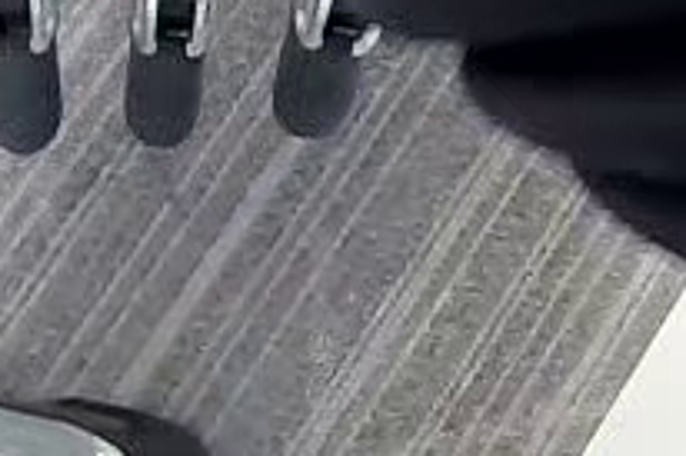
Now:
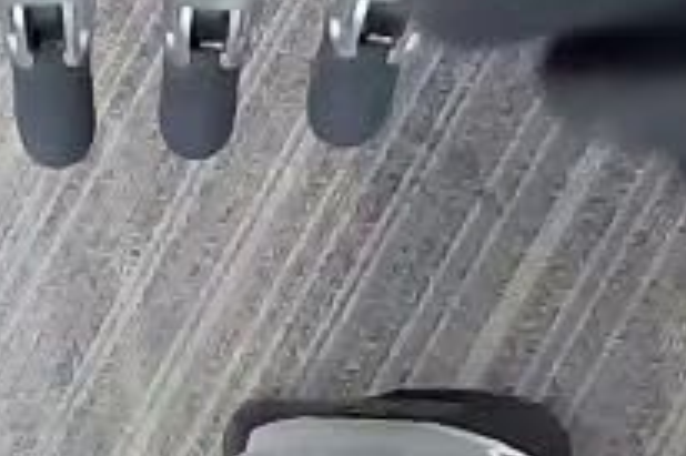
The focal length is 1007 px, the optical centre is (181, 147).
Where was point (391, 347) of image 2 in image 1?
[72, 336]
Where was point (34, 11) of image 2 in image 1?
moved
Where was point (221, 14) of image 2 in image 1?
moved
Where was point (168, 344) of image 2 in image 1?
out of view
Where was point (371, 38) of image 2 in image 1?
moved
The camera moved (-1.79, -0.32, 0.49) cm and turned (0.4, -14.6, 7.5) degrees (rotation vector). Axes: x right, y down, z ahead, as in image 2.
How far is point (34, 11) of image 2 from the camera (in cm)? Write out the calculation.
Match in image 1: it moved, so can't triangulate
Depth ≈ 19.4 cm
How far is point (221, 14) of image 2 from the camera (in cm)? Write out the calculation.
Match in image 1: it moved, so can't triangulate
Depth ≈ 20.1 cm
